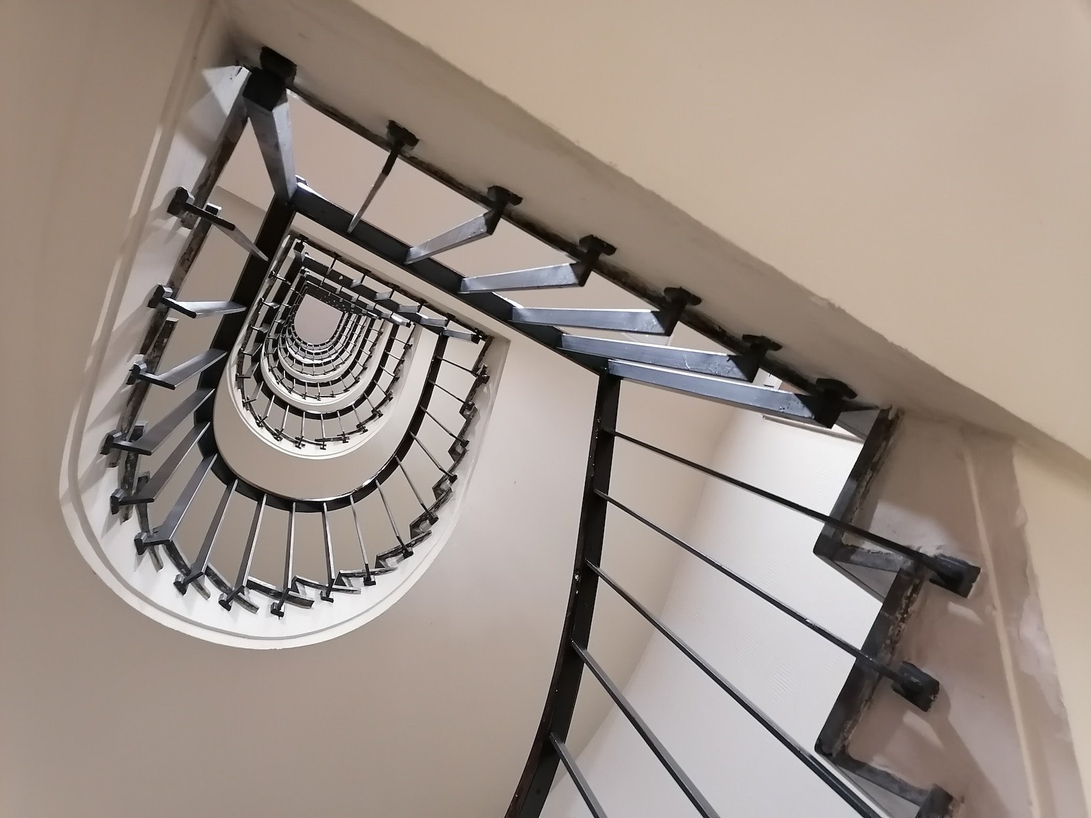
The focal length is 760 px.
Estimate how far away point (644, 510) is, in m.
3.844
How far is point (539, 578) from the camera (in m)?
3.924
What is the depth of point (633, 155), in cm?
107.9
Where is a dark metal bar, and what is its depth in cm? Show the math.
Location: (935, 564)
Endpoints: (608, 430), (971, 581)
Span in pixels = √((971 - 608)² + (581 - 430)²) = 393 px
Real span ≈ 68.6 cm
Depth = focal length · real span / span in pixels = 760 · 68.6 / 393 = 132.7 cm
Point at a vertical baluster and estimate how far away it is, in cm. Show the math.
Location: (245, 556)
Endpoints: (228, 610), (265, 495)
Span in pixels = √((265 - 228)² + (610 - 495)²) = 121 px
Real span ≈ 49.2 cm
Depth = focal length · real span / span in pixels = 760 · 49.2 / 121 = 309.0 cm
